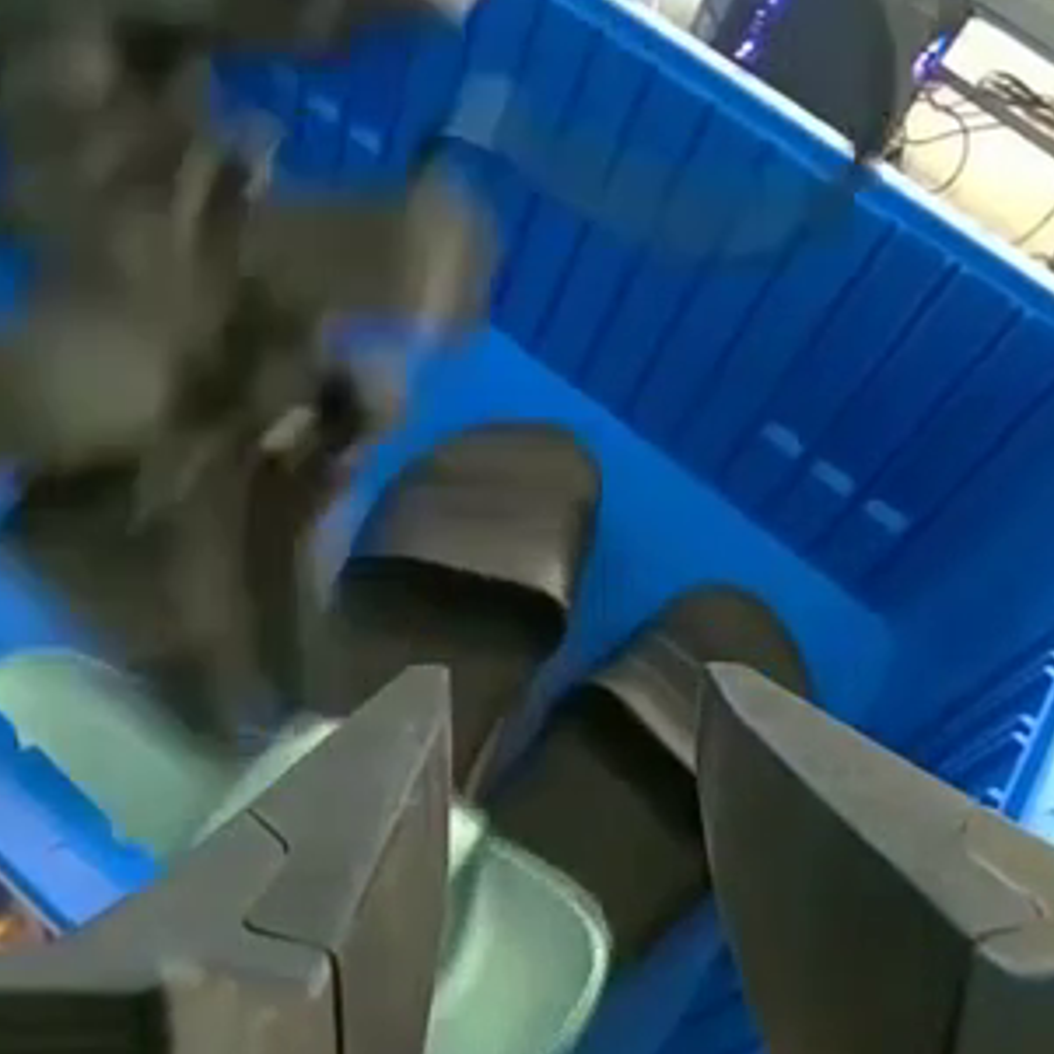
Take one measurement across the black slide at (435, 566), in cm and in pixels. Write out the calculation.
True size ≈ 10.1 cm
Opposite edges: (365, 526), (563, 639)
Apparent size = √((563 - 365)² + (639 - 526)²) = 228 px
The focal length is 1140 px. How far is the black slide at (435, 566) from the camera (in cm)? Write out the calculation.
Depth = focal length × true size / apparent size = 1140 × 10.1 / 228 = 50.5 cm
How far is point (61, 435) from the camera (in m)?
0.25
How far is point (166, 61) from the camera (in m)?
0.28
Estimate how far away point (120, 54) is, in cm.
27.0
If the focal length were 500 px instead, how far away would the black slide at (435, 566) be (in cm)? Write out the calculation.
Depth = focal length × true size / apparent size = 500 × 10.1 / 228 = 22.1 cm
